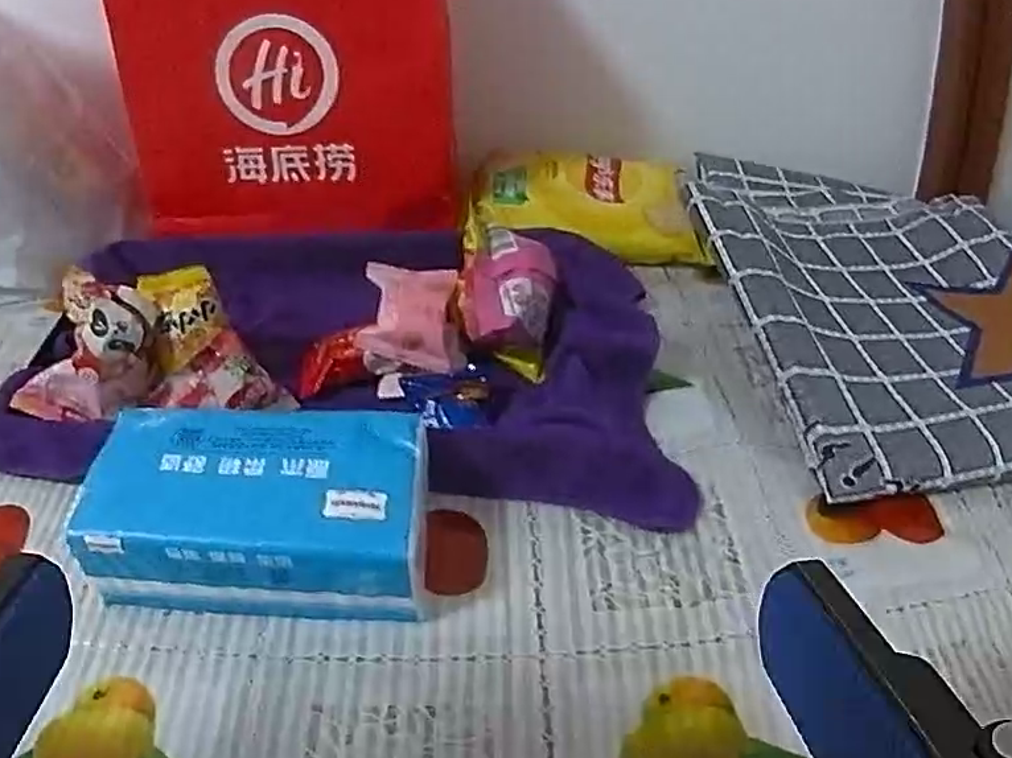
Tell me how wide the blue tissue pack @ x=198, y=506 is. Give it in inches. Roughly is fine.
About 4 inches across.
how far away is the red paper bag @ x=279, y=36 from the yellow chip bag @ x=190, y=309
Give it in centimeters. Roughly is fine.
It comes to 19 centimeters.
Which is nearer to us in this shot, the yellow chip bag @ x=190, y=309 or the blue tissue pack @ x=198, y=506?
The blue tissue pack sits closer.
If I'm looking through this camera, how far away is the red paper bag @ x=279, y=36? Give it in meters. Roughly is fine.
That's 0.50 meters.
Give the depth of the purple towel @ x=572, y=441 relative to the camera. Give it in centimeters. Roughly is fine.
39 centimeters.
